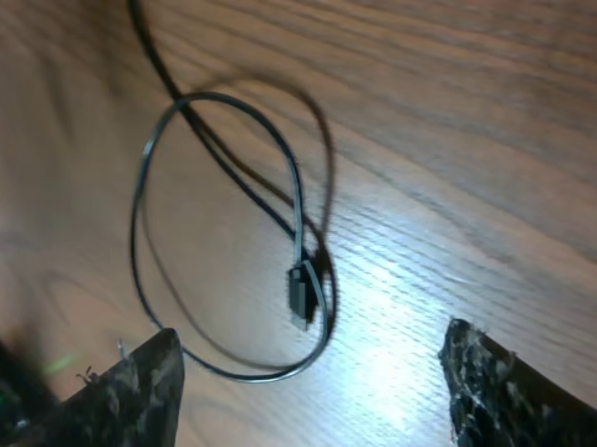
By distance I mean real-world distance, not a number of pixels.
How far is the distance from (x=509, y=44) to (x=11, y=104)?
0.405 metres

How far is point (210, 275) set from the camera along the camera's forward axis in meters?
0.279

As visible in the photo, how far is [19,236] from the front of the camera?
42.2cm

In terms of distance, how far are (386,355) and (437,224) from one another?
3.19 inches

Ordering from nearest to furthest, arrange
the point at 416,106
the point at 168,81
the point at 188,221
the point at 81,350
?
the point at 416,106 → the point at 168,81 → the point at 188,221 → the point at 81,350

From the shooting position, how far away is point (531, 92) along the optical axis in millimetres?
157

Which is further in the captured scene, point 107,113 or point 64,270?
point 64,270

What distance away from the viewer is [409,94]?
18.2cm

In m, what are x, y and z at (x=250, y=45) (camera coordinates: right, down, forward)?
(-0.026, -0.097, 0.220)

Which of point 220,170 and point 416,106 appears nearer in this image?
point 416,106

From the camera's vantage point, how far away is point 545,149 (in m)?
0.159

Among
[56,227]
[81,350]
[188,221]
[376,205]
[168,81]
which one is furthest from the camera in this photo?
[81,350]

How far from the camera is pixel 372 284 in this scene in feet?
0.705

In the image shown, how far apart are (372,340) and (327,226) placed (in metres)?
0.068

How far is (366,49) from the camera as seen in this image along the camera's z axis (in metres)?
0.187

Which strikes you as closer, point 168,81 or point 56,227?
point 168,81

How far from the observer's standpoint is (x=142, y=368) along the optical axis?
0.077 m

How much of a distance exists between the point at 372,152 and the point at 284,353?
14.2 cm

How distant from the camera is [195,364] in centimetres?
31.3

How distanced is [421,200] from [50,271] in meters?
0.377

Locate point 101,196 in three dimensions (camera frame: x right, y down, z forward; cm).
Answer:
(-15.9, -2.2, 32.7)

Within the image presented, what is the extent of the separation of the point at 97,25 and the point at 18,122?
153 millimetres

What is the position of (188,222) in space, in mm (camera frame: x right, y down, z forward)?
(-76, 0, 279)
